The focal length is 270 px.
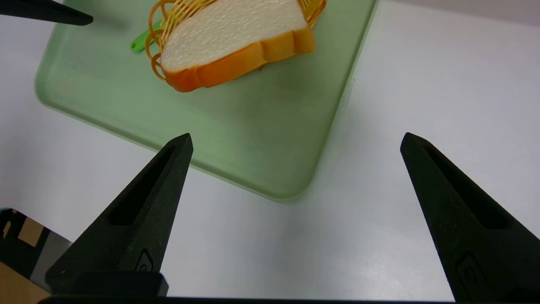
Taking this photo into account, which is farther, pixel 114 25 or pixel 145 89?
pixel 114 25

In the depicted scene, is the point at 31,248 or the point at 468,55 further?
the point at 31,248

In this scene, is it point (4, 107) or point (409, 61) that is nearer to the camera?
point (409, 61)

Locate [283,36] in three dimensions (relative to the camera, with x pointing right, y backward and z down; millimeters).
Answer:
(8, -199, -85)

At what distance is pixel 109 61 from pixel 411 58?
347 millimetres

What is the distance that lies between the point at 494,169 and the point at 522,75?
8.5 centimetres

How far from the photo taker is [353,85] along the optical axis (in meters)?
0.269

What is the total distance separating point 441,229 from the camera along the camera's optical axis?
0.283 ft

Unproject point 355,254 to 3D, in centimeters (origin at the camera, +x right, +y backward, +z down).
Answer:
(7.6, -25.2, 9.3)

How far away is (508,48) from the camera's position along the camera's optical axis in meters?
0.240

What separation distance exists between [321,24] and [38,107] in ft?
1.248

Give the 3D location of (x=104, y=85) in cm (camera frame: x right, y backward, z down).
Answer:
(-20.9, -33.8, -8.4)

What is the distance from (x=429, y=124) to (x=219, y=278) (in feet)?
0.830

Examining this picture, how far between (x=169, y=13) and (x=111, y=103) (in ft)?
0.450

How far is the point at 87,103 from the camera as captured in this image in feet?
1.123

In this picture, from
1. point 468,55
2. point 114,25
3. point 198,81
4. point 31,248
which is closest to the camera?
point 198,81

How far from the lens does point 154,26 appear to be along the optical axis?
310mm

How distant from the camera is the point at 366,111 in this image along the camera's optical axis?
263 mm

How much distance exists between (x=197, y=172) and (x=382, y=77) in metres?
0.213

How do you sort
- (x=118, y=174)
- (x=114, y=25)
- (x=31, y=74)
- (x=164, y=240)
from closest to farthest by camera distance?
(x=164, y=240)
(x=118, y=174)
(x=114, y=25)
(x=31, y=74)

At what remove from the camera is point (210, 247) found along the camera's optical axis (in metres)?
0.285

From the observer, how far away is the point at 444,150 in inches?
9.58

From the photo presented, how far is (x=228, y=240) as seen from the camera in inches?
11.09
